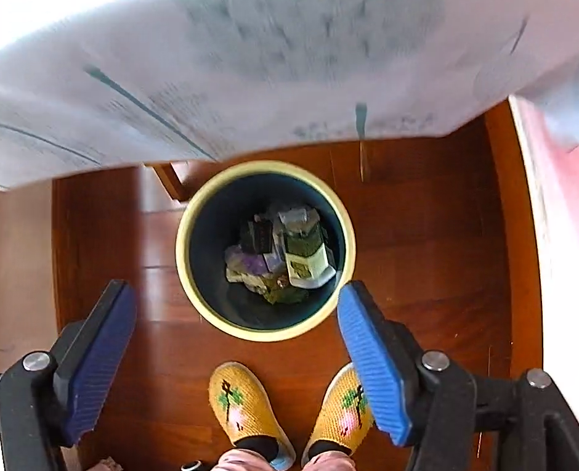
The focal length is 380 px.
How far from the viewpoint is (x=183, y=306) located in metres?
0.761

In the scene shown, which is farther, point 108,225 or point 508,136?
point 108,225

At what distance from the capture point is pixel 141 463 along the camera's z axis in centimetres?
74.9

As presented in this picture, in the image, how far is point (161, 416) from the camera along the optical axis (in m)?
0.752

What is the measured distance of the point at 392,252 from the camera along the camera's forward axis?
0.704m

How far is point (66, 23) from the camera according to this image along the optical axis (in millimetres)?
93

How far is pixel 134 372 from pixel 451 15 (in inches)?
33.97

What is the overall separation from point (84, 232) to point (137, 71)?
0.800 m

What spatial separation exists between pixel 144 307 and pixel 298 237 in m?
0.391

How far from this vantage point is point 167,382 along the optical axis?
755 mm

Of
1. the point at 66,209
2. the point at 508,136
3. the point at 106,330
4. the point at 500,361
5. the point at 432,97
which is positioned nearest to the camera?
the point at 106,330

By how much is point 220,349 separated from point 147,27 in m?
0.720

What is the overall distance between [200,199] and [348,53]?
40.7 centimetres

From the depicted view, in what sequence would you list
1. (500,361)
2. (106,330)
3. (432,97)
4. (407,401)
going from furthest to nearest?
(500,361), (432,97), (106,330), (407,401)

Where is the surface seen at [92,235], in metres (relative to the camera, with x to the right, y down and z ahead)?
(-0.451, 0.011, 0.795)

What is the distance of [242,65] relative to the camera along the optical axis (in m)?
0.125

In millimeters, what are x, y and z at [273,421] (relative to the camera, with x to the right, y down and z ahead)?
(-20, 366, 682)

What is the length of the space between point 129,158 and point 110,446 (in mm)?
855

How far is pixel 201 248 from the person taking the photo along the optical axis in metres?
0.563

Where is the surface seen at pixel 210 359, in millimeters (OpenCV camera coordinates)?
(-156, 259, 748)

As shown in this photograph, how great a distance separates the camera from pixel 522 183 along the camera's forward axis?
48.0cm

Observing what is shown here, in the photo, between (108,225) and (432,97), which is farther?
(108,225)

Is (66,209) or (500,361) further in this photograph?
(66,209)
